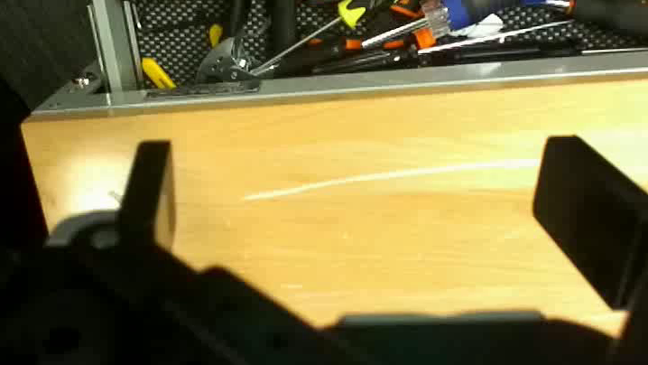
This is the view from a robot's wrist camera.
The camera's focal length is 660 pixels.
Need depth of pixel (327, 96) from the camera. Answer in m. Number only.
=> 0.542
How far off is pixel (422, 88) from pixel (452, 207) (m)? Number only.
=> 0.103
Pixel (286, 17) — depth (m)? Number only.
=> 0.577
